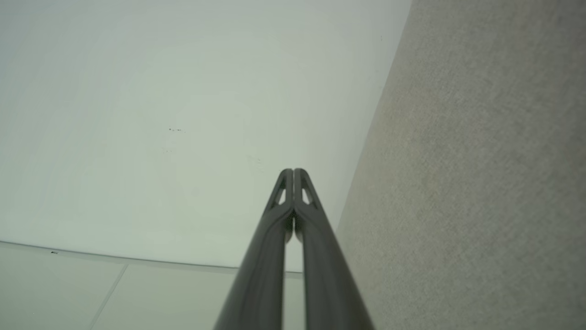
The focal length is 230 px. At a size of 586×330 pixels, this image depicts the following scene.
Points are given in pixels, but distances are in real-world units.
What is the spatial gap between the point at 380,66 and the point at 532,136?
46.3cm

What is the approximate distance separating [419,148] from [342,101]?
37.8 cm

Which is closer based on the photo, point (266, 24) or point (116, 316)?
point (266, 24)

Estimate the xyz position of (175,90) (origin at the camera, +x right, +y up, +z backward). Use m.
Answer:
(-0.308, 0.191, -0.588)

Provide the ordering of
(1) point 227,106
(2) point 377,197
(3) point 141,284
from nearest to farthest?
(2) point 377,197 → (1) point 227,106 → (3) point 141,284

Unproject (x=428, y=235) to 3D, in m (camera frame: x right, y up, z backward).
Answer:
(0.129, -0.069, -0.208)

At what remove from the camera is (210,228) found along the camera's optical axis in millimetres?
867

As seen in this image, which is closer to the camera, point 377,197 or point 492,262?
point 492,262

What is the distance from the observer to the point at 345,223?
20.30 inches

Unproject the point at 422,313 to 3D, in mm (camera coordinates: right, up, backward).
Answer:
(125, -145, -207)

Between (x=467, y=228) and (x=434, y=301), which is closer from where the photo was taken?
(x=467, y=228)

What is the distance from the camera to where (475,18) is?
17.3cm

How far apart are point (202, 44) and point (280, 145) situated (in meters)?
0.324

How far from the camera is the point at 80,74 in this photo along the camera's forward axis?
1.872 ft

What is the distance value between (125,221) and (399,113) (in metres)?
1.061

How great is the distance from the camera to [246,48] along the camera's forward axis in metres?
0.524

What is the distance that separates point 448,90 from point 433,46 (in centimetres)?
6.3

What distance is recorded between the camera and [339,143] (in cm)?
65.8

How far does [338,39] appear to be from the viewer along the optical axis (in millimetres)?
503

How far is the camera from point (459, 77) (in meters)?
0.185

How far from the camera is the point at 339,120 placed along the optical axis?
2.024ft

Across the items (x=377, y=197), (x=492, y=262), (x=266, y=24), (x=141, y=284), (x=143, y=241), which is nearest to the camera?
(x=492, y=262)

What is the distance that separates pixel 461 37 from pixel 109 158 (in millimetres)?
920
